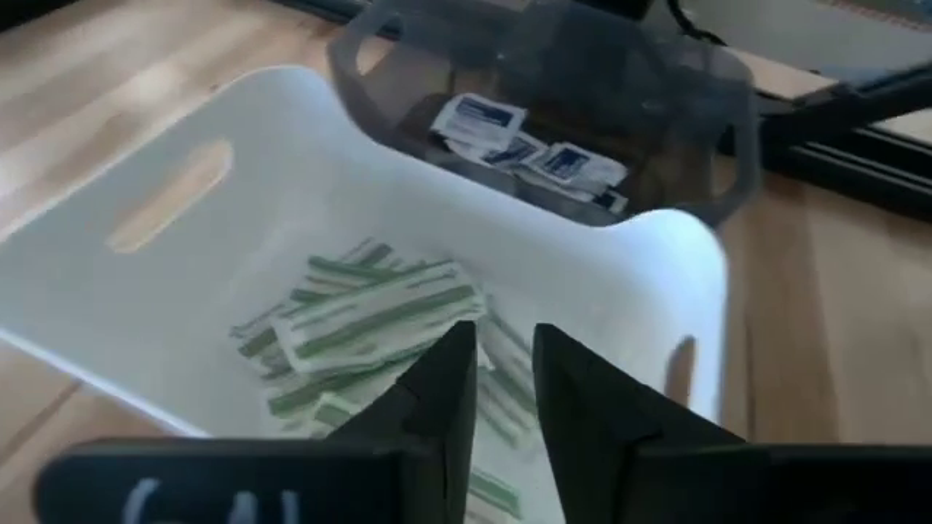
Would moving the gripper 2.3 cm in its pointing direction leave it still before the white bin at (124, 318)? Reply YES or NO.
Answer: YES.
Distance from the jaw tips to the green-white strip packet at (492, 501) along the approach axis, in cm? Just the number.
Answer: 3.6
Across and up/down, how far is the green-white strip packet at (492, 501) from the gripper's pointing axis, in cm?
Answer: left by 0.2 / down by 8.4
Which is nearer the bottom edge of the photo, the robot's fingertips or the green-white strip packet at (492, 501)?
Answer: The green-white strip packet at (492, 501).
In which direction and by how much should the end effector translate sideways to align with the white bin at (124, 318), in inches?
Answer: left by 5.2
